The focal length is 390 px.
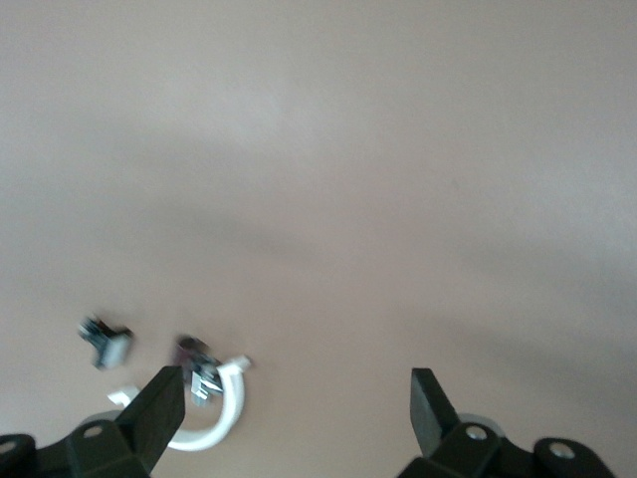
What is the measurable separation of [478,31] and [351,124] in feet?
0.466

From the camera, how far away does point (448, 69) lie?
36.4cm

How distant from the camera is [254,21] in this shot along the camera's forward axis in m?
0.401

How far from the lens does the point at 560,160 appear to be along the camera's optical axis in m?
0.352

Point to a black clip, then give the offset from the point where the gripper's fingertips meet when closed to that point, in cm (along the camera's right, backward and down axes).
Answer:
(107,340), offset (-25.9, -31.9, 6.0)

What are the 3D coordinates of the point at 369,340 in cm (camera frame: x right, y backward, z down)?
(5.3, -42.3, 10.6)

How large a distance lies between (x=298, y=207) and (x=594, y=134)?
28.7 centimetres

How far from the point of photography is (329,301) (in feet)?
1.401

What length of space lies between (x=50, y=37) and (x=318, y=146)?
361 mm

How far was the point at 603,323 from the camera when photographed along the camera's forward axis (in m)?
0.364

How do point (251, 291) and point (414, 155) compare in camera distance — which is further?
point (251, 291)

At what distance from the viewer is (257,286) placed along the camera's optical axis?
446 millimetres

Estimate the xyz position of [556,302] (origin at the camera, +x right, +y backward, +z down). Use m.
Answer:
(0.228, -0.371, 0.057)

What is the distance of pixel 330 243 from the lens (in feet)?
1.369

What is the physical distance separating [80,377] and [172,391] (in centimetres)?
50.1

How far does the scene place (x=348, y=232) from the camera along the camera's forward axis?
1.346ft

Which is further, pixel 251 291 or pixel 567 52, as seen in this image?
pixel 251 291

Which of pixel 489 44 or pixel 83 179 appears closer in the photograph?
pixel 489 44
